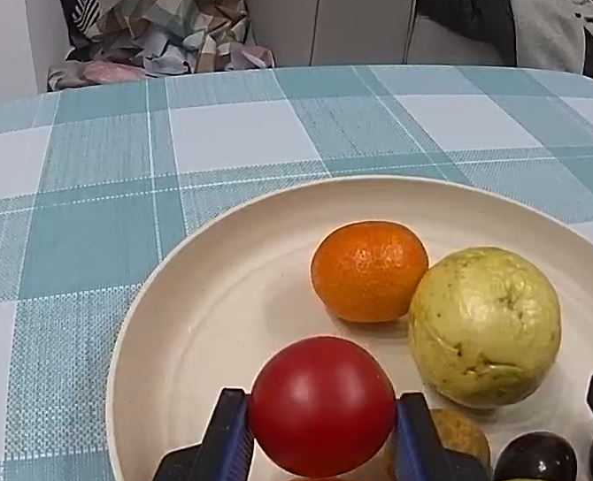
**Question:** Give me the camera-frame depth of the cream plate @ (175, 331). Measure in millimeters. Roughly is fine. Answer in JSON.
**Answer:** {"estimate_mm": 174}

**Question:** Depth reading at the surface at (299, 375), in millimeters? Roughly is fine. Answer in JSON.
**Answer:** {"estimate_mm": 108}

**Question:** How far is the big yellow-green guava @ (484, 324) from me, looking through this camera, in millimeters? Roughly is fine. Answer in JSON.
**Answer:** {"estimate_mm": 139}

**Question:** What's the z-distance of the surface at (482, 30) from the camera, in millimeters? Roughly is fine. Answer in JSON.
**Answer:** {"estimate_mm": 891}

